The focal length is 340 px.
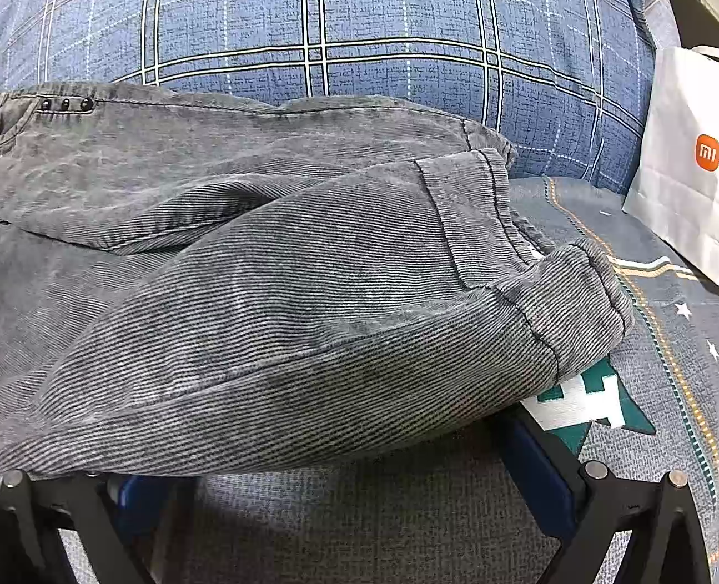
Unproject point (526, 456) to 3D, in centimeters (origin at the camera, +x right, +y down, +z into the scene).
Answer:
(4.8, 4.7, 8.1)

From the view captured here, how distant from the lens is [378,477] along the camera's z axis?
0.097 m

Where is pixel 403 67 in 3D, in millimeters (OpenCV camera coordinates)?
(40, -190, 243)

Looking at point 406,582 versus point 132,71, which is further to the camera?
point 132,71

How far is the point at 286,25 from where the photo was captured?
0.729 ft

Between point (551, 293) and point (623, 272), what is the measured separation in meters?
0.123

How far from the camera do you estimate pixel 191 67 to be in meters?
0.231

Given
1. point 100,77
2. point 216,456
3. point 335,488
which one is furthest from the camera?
point 100,77

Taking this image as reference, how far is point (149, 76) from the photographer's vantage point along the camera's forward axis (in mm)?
227

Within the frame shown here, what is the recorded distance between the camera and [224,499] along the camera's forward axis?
0.087m

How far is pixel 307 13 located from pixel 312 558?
0.349m

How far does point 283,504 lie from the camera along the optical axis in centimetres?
8.9

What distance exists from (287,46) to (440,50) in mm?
131

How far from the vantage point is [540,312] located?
113 millimetres

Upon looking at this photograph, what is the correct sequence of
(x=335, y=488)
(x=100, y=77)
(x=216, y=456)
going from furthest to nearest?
(x=100, y=77), (x=335, y=488), (x=216, y=456)

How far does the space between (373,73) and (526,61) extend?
0.149 meters

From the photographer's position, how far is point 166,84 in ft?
0.771

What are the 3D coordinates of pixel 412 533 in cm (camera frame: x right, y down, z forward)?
(1.7, 7.3, 8.4)

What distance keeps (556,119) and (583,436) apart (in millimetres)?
301

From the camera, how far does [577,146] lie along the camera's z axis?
287 millimetres

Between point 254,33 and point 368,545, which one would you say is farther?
point 254,33

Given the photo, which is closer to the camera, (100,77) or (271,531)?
(271,531)

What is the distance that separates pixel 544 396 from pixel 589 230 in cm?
17.1
